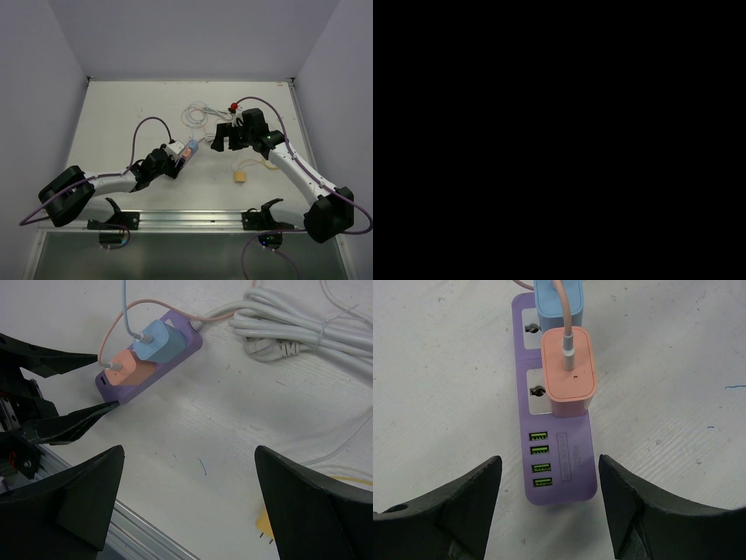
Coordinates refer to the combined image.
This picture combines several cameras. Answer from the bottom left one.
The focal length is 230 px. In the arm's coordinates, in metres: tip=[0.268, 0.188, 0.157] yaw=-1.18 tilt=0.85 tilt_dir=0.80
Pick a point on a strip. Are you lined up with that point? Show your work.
Strip: at (189, 339)
Spot straight below the gripper: (239, 425)
Gap right in the picture: about -0.053 m
Gap up in the picture: about 0.102 m
Picture right, in the arm's axes = (cos(yaw), sin(yaw)) = (cos(-1.18), sin(-1.18)) = (0.381, -0.925)
Picture up, in the arm's axes = (-sin(yaw), cos(yaw)) = (0.925, 0.381)
Move = gap right * picture right + gap up * picture up = -0.053 * (0.381, -0.925) + 0.102 * (0.925, 0.381) = (0.074, 0.088) m
New position = tip + move = (0.268, 0.188) + (0.074, 0.088) = (0.342, 0.276) m
Length of the move = sqrt(0.074^2 + 0.088^2) = 0.115 m
Lined up (within 0.02 m)? 0.115 >= 0.02, so no
